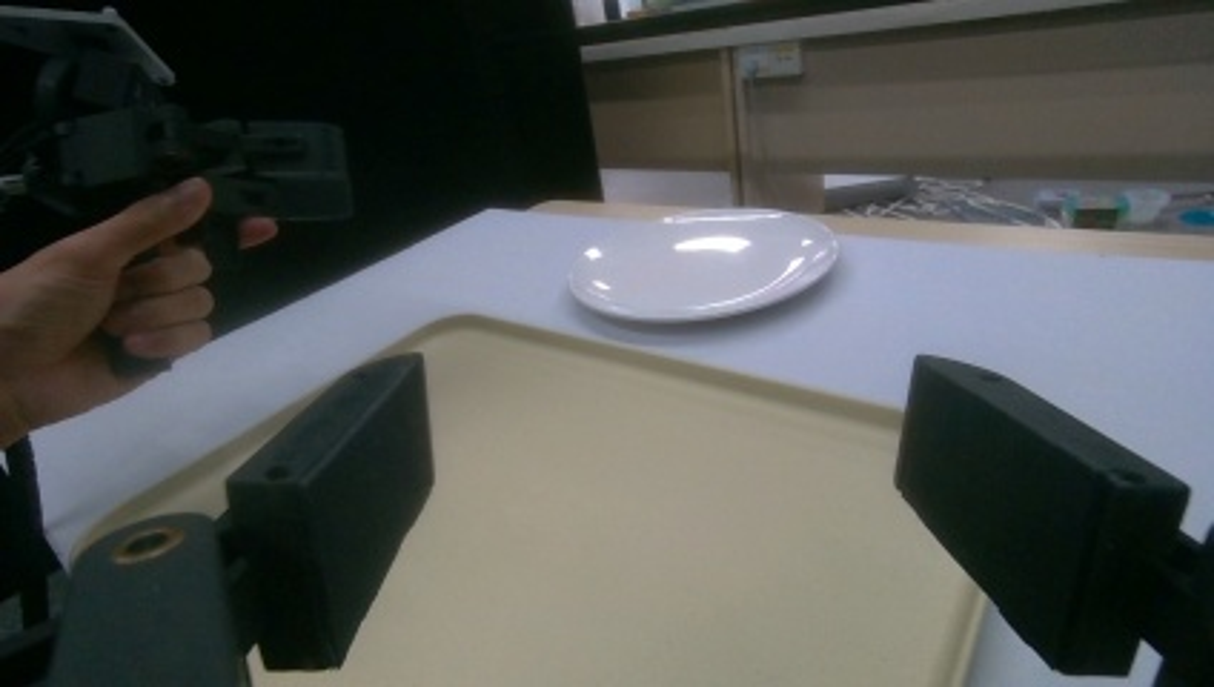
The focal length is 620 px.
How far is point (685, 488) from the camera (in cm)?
28.4
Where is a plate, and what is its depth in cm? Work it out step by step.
Location: (700, 264)
Endpoints: (574, 266), (831, 266)
Span in pixels = 831 − 574 = 257 px
Actual span ≈ 19.2 cm
Depth = focal length × actual span ÷ span in pixels = 620 × 19.2 ÷ 257 = 46.3 cm
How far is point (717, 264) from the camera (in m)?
0.457
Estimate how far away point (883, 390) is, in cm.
31.3
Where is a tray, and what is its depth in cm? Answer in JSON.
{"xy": [645, 499], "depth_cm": 28.2}
